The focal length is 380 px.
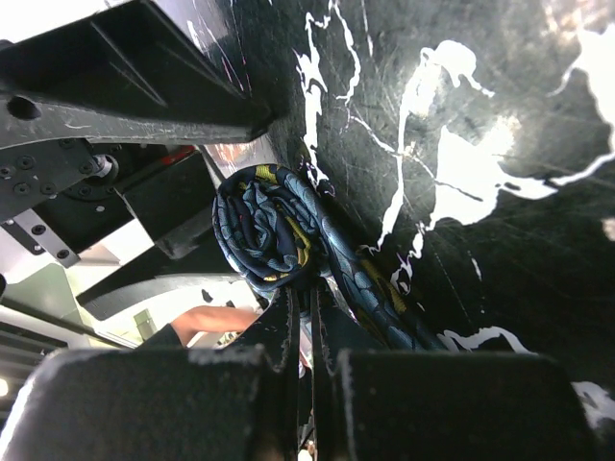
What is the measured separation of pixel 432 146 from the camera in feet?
0.208

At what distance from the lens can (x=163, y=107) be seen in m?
0.128

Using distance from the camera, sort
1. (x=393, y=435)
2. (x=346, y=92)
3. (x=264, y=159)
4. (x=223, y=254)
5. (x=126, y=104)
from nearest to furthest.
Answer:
1. (x=393, y=435)
2. (x=346, y=92)
3. (x=126, y=104)
4. (x=264, y=159)
5. (x=223, y=254)

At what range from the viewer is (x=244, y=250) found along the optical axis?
136mm

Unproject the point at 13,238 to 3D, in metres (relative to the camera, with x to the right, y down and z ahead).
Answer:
(-0.144, 0.002, 0.180)

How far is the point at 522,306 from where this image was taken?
0.212 feet

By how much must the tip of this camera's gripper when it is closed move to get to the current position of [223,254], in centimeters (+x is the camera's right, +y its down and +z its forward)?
(-4.6, -0.8, 5.5)

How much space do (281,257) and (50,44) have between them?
11.1 cm

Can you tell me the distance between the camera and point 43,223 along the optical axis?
180 millimetres

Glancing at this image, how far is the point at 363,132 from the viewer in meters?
0.081

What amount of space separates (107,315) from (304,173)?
152 millimetres

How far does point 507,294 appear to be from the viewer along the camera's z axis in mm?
66

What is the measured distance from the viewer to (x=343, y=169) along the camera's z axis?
0.102 metres

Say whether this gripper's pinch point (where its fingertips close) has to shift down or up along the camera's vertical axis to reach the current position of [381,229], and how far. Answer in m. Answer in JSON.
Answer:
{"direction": "up", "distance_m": 0.021}

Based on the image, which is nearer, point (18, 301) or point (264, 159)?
point (264, 159)

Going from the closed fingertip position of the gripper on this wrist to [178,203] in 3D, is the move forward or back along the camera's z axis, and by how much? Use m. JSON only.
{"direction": "forward", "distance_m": 0.068}

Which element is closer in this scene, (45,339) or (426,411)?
(426,411)

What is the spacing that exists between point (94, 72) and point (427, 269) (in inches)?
5.47

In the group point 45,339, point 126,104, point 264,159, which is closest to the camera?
point 126,104

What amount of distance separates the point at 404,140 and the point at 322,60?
0.027m

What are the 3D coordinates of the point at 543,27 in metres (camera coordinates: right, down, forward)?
(0.024, -0.021, 0.038)

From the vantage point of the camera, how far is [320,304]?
0.109 m

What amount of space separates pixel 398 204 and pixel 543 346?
3.9cm

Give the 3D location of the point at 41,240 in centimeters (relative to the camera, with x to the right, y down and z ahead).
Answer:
(-13.3, 0.3, 18.3)

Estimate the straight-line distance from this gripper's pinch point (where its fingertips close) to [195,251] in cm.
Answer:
8.8

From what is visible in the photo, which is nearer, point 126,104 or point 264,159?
point 126,104

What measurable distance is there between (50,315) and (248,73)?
307.5 cm
